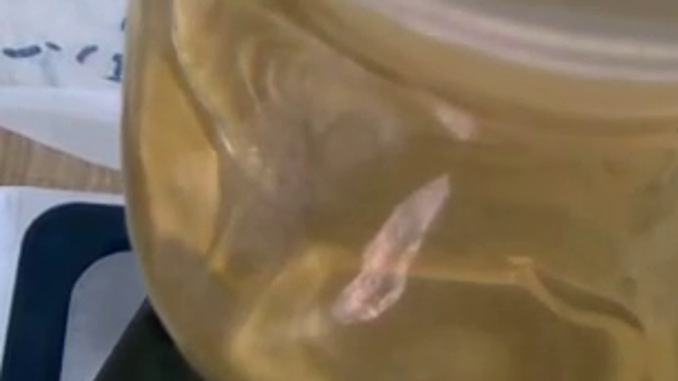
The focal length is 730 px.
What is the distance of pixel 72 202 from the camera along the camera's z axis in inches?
6.99

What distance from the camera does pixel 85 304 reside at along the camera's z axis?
17.2cm

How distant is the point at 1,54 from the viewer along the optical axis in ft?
0.562

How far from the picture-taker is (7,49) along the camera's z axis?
0.174 metres
